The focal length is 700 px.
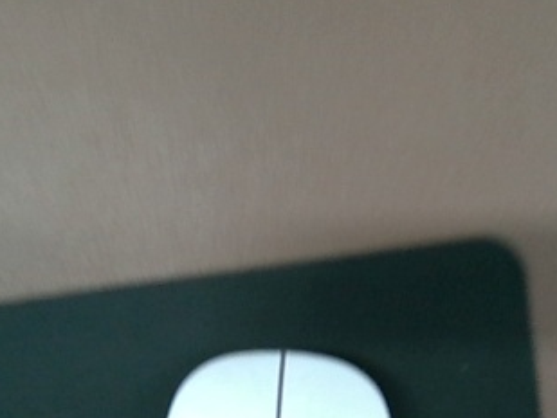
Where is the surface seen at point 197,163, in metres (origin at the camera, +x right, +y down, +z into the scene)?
(-0.021, -0.011, 0.185)

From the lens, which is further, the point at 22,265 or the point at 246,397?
the point at 22,265

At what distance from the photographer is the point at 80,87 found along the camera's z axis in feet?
0.62

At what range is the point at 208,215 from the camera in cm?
18.4

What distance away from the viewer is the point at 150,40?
0.19 m

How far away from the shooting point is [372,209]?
0.590ft

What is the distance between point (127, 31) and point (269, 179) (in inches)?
2.07

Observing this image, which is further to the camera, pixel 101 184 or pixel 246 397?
pixel 101 184

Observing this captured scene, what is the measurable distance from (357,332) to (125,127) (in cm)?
8.0

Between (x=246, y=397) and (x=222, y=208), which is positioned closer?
(x=246, y=397)

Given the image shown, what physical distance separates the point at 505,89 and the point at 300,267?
0.07m

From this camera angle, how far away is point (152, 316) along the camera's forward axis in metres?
0.18

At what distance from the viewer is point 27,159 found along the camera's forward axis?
189 mm

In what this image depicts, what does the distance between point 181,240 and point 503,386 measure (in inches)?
3.61

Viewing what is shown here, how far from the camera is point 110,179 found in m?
0.19

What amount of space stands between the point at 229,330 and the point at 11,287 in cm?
5.9

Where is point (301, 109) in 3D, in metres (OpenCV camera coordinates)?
(0.006, -0.025, 0.183)

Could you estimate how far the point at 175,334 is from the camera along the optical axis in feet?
0.60

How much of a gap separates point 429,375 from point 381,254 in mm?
34

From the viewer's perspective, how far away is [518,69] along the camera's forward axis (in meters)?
0.18

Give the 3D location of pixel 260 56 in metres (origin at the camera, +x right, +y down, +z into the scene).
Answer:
(-0.004, -0.038, 0.185)
